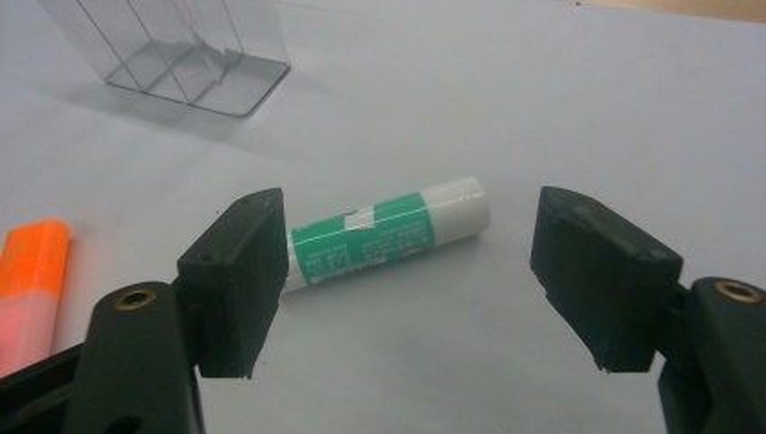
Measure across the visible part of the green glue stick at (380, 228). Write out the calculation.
Physical span ≈ 2.4 cm
Edge pixels: (374, 205), (390, 261)
Span in the image = √((390 − 374)² + (261 − 205)²) = 58 px
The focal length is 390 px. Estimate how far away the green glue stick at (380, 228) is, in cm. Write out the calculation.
Depth = focal length × physical span ÷ span in the image = 390 × 2.4 ÷ 58 = 16.1 cm
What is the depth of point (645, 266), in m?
0.068
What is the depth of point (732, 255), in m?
0.169
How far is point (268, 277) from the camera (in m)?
0.086
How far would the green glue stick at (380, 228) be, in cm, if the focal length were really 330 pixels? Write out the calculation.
Depth = focal length × physical span ÷ span in the image = 330 × 2.4 ÷ 58 = 13.7 cm
